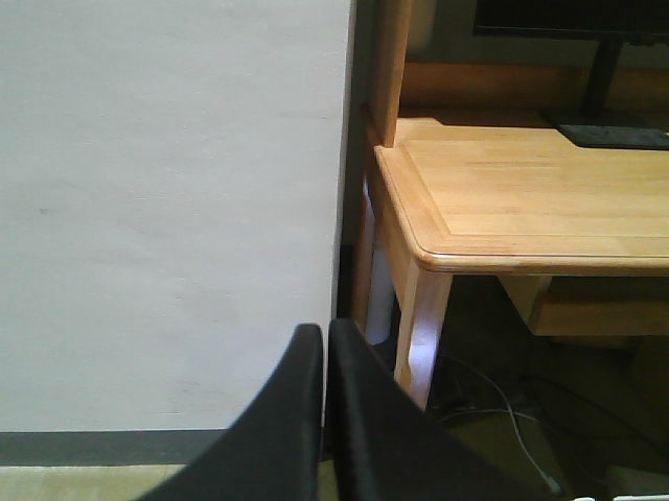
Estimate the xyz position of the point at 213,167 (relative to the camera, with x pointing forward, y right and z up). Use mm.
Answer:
(781, -164, 93)

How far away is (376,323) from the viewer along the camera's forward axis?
1.26m

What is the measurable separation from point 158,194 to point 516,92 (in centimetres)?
66.9

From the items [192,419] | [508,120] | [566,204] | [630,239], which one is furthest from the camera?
[192,419]

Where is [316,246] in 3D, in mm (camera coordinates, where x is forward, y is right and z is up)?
(857, -11, -30)

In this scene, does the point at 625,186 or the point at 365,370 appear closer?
the point at 365,370

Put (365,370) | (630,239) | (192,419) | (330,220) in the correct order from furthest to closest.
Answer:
(192,419) > (330,220) > (630,239) > (365,370)

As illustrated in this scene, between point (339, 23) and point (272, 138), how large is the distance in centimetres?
18.4

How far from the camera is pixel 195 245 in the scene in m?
0.85

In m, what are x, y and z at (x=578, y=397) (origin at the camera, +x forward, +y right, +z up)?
(1.340, 0.654, -0.431)

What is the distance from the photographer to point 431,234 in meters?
0.57

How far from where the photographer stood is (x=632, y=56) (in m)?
1.00

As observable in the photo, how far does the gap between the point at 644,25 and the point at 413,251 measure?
552 mm

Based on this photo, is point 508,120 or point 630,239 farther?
point 508,120

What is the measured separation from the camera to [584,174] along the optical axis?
0.72 meters

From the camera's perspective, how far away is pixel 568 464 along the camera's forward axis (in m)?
1.18

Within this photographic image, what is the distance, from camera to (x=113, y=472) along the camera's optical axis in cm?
103.6

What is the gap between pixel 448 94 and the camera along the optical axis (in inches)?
38.24

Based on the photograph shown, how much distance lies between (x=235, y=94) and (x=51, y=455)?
0.82 m

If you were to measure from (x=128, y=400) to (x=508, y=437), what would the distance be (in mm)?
854

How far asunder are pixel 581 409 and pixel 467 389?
27.8 cm

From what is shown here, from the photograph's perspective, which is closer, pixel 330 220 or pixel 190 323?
pixel 330 220

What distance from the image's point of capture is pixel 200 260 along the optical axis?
861 millimetres
